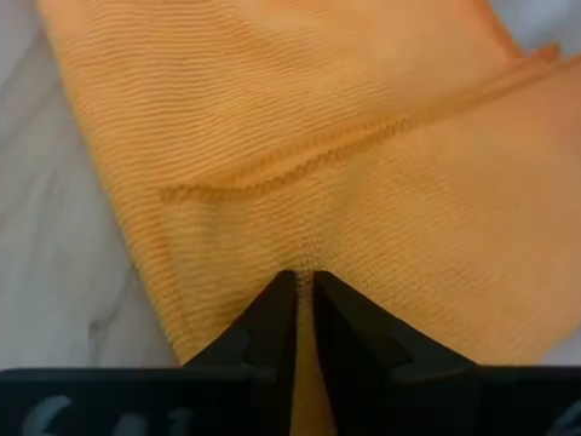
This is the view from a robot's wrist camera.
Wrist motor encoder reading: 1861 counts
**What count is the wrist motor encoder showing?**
1861 counts

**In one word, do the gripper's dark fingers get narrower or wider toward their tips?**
Narrower

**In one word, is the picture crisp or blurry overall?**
Blurry

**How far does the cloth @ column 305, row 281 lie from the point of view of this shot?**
4.0 in

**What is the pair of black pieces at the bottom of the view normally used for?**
They are gripper fingers, used for grasping and holding objects.

